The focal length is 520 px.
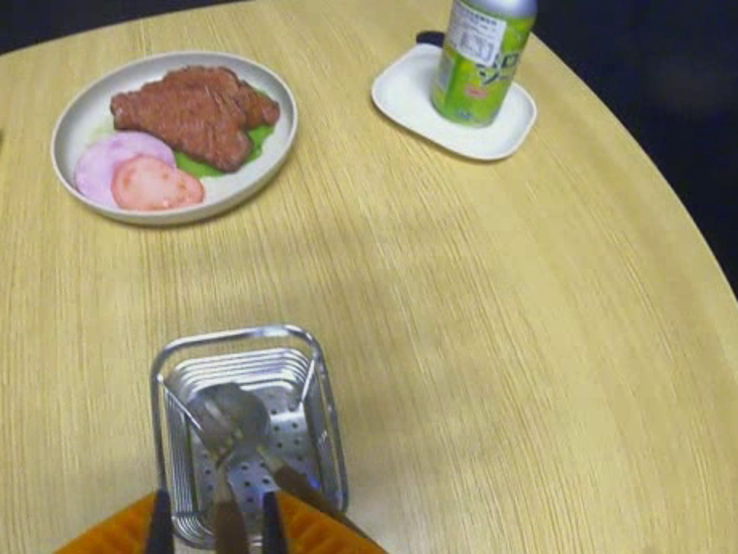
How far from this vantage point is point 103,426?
0.911 ft

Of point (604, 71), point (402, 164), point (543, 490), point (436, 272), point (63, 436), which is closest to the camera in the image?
point (63, 436)

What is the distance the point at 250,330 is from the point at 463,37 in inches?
12.09

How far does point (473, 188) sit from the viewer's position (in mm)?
414

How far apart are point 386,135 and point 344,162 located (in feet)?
0.17

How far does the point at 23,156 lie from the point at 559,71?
573 millimetres

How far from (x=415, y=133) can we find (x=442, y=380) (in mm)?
240

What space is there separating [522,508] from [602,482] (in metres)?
0.07

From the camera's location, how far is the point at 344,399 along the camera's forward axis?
31.2cm

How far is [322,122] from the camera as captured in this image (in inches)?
17.05

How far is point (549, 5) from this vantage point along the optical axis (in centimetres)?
65.7

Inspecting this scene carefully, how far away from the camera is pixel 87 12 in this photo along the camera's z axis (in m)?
0.52

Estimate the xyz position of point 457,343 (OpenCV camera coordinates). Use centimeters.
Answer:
(6.0, 4.9, 34.3)

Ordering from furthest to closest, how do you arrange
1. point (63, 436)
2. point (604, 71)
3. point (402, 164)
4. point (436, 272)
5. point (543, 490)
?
point (604, 71)
point (402, 164)
point (436, 272)
point (543, 490)
point (63, 436)

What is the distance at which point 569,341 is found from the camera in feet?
1.17

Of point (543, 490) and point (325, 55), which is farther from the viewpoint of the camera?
point (325, 55)

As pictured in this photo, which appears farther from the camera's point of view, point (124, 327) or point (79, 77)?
point (79, 77)

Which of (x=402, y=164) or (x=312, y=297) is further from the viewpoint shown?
(x=402, y=164)

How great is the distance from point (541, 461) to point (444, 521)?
0.08 m

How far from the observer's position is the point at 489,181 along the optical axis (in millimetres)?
421

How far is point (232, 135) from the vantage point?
375 mm

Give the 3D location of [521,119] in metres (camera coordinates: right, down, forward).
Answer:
(0.153, -0.167, 0.468)

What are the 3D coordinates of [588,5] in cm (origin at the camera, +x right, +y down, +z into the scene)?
(36.7, -45.1, 63.9)
